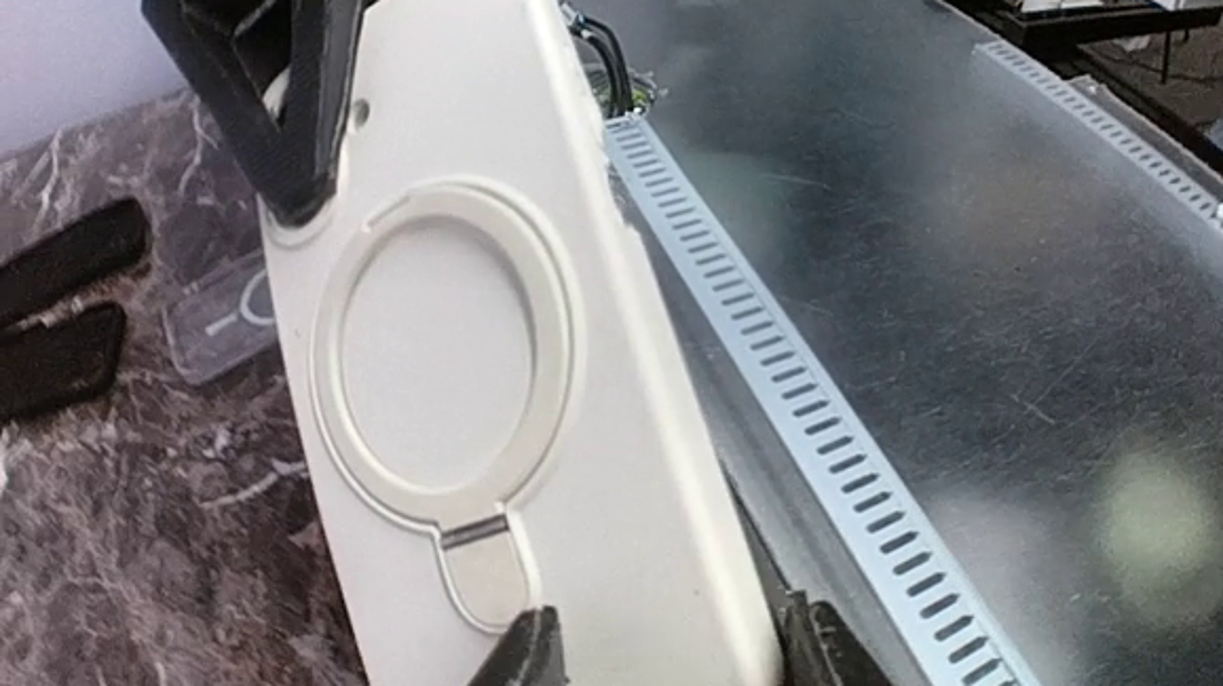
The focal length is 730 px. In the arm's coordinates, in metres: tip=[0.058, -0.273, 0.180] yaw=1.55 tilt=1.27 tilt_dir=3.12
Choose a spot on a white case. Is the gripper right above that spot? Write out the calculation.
White case: pixel (495, 397)
Where the gripper would land: (676, 636)
Gap right in the picture ≈ -0.027 m
Gap up in the picture ≈ 0.031 m
Picture right, in the arm's axes = (cos(yaw), sin(yaw)) = (cos(1.55), sin(1.55)) = (0.021, 1.000)
Picture up, in the arm's axes = (-sin(yaw), cos(yaw)) = (-1.000, 0.021)
Move = gap right × picture right + gap up × picture up = -0.027 × (0.021, 1.000) + 0.031 × (-1.000, 0.021) = (-0.032, -0.026) m
New position = tip + move = (0.058, -0.273) + (-0.032, -0.026) = (0.026, -0.299) m
Length of the move = √((-0.032)² + (-0.026)²) = 0.041 m
Lined up (within 0.02 m)? 0.041 ≥ 0.02, so no
